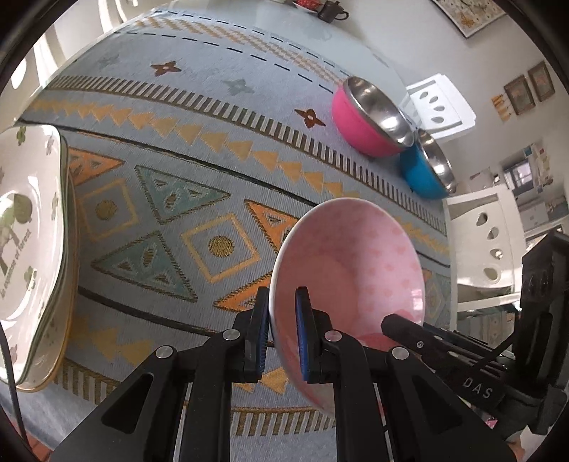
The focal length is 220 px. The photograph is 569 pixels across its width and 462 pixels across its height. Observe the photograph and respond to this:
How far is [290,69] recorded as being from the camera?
271 mm

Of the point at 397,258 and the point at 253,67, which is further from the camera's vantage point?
the point at 253,67

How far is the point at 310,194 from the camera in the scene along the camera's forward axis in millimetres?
210

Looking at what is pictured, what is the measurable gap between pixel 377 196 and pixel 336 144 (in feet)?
0.277

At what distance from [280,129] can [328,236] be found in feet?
0.442

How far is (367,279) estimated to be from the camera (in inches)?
7.18

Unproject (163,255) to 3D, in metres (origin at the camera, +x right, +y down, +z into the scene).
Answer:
(-0.085, 0.013, 0.140)

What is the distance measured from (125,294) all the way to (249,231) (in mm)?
108

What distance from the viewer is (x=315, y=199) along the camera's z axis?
0.211 metres

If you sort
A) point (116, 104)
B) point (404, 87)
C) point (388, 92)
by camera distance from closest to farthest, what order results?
point (116, 104) < point (388, 92) < point (404, 87)

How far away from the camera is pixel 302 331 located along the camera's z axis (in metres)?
0.083

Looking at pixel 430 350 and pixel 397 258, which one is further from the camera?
pixel 397 258

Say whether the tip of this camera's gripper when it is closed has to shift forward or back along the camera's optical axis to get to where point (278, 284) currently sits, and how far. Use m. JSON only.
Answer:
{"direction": "back", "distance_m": 0.022}

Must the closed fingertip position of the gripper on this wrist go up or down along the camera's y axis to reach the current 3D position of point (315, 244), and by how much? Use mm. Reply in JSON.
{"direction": "up", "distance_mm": 30}

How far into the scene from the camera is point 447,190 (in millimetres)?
245

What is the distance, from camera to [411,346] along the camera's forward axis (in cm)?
12.0

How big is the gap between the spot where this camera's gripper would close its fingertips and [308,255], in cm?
4.5

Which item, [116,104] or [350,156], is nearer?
[116,104]

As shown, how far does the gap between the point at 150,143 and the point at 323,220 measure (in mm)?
161

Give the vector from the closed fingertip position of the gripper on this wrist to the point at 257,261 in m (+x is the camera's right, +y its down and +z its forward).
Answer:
(-0.019, -0.016, 0.039)

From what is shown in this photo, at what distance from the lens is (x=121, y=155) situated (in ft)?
0.462

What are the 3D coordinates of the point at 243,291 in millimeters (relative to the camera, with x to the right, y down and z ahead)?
(-29, 40, 159)

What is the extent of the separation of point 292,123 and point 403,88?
64.1cm

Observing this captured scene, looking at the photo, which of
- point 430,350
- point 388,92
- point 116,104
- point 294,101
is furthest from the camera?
point 388,92

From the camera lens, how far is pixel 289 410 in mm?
142

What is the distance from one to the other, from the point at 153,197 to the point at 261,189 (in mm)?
92

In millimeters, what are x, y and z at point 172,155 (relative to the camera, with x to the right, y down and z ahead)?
(-94, -71, 162)
